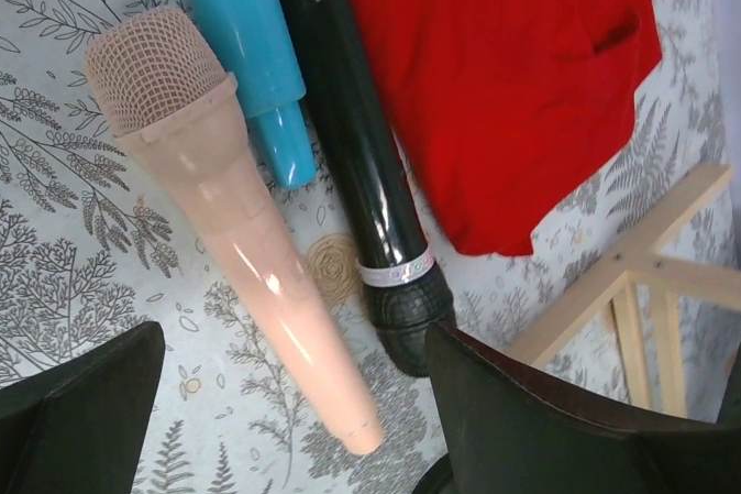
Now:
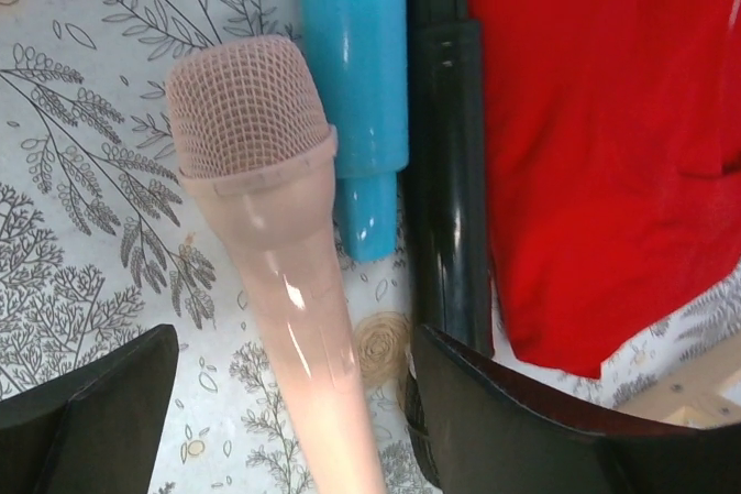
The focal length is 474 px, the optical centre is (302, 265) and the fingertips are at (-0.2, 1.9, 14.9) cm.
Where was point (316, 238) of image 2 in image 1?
[238, 164]
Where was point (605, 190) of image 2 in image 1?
[487, 85]
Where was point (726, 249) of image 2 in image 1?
[617, 118]
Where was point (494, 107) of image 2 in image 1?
[371, 34]
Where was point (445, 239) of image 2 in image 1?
[358, 157]
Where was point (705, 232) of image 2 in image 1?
[591, 106]
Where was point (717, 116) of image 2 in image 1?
[574, 3]
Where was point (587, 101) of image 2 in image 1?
[449, 11]
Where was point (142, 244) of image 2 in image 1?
[101, 212]
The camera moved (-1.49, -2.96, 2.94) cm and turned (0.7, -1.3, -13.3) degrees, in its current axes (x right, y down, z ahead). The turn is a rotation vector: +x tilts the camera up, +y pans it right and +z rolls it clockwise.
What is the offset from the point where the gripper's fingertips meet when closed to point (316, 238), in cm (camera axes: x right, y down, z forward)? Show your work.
Match in image 1: (238, 164)
Lens distortion: small
With the camera's turn undone = (238, 164) rotated by (-0.7, 1.3, 13.3) degrees = (273, 160)
Parallax in y = 160 - 238 = -78 px
Pixels from centre = 160 - 265 = -105 px
Depth = (focal length × move down - pixels from centre × move ahead) / parallax = (474 × (-2.96) - (-105) × 2.94) / (-78) = (-1403.04 - (-308.7)) / (-78) = -1094.34 / (-78) = 14.0 cm
Right of the camera = (x - centre x) × depth / focal length = (316 - 302) × 14.0 / 474 = 0.4 cm
Down from the camera = (y - centre y) × depth / focal length = (238 - 265) × 14.0 / 474 = -0.8 cm
From the fingertips = (right, down, depth) - fingertips = (0.4, -0.8, 14.0) - (-0.2, 1.9, 14.9) = (0.6, -2.7, -0.9) cm
Would the fingertips close on that exact spot? no
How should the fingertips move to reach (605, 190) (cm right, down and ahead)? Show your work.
Match in image 1: (487, 85)
Lens distortion: small
With the camera's turn undone = (487, 85) rotated by (-0.7, 1.3, 13.3) degrees = (535, 139)
Parallax in x = 535 - 605 = -70 px
Pixels from centre = 535 - 302 = 233 px
Depth = (focal length × move right - pixels from centre × move ahead) / parallax = (474 × (-1.49) - 233 × 2.94) / (-70) = (-706.26 - 685.02) / (-70) = -1391.28 / (-70) = 19.9 cm
Right of the camera ≈ 12.9 cm
Down from the camera ≈ -3.2 cm
From the fingertips = (right, down, depth) - fingertips = (12.9, -3.2, 19.9) - (-0.2, 1.9, 14.9) = (13.1, -5.1, 5.0) cm
Would the fingertips close on that exact spot? no
